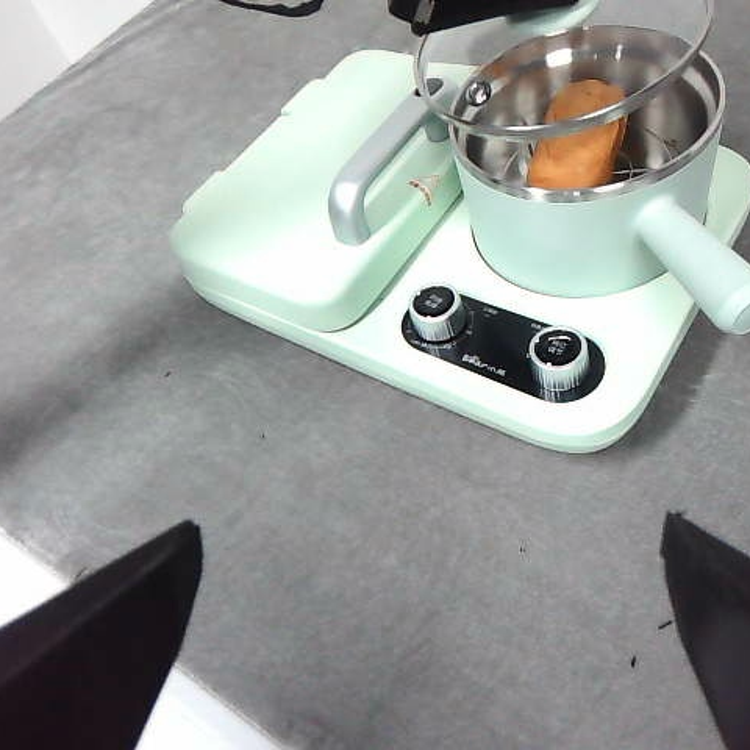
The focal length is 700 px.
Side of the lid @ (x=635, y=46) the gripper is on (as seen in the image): left
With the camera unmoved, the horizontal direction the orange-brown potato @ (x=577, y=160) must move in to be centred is left.
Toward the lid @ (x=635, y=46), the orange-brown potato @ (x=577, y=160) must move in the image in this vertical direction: up.
